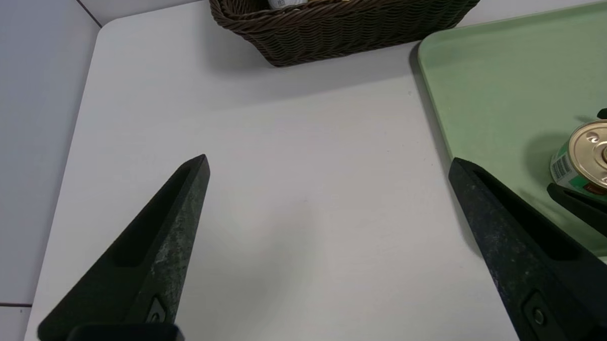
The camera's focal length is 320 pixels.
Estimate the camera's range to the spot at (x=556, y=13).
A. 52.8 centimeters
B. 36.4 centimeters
B. 36.4 centimeters
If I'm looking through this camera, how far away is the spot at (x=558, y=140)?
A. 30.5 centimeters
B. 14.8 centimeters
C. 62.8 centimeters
A. 30.5 centimeters
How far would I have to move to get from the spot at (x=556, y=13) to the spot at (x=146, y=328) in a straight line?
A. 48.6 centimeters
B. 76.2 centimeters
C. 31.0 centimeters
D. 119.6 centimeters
A. 48.6 centimeters
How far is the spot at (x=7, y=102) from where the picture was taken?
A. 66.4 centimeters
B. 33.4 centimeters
B. 33.4 centimeters
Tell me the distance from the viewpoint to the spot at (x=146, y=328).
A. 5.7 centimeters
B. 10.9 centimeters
A. 5.7 centimeters
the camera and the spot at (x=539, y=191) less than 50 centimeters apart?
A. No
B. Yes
B. Yes
